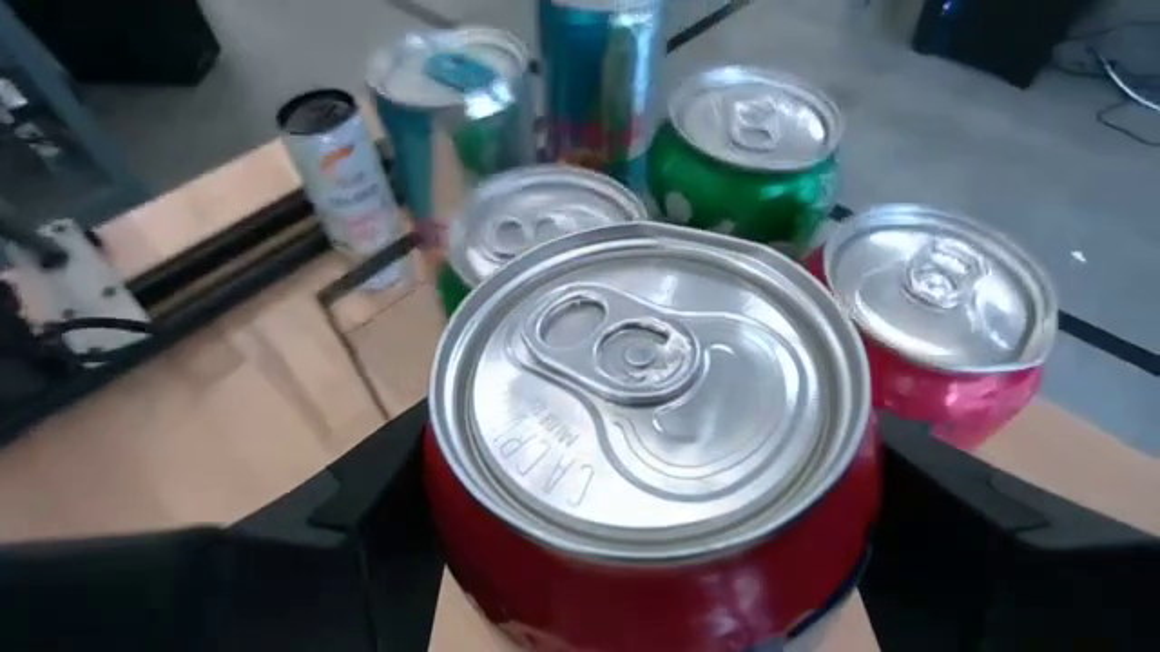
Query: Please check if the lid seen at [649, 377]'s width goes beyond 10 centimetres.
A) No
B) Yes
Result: A
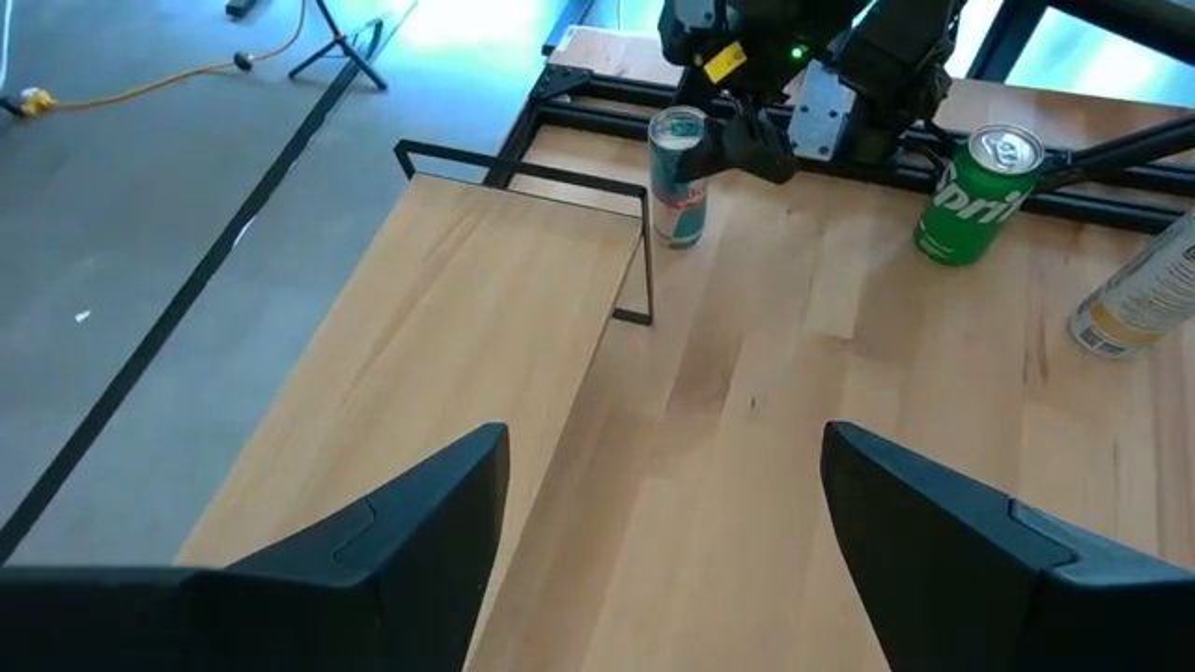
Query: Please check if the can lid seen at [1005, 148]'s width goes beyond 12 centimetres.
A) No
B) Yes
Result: A
